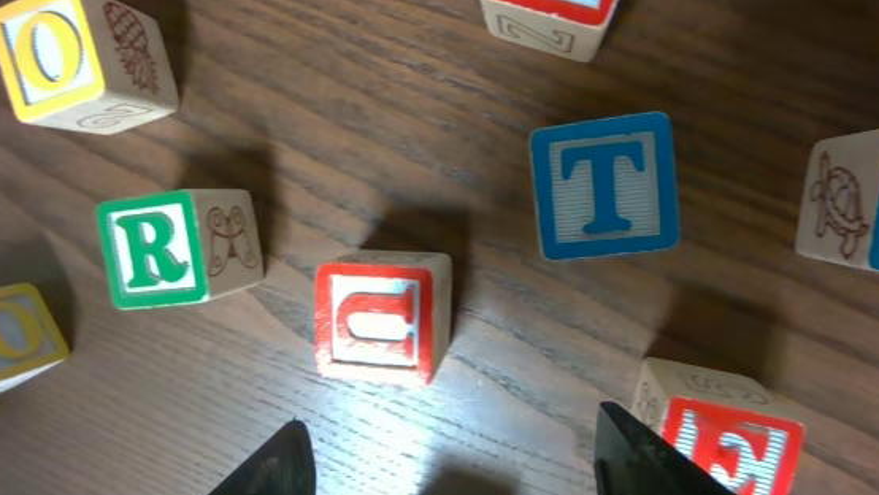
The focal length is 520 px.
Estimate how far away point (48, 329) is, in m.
0.175
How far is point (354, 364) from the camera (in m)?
0.131
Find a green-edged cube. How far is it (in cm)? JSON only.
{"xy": [181, 246], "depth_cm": 13.4}
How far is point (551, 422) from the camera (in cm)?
15.4
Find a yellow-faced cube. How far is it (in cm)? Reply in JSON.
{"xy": [2, 343], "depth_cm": 16.1}
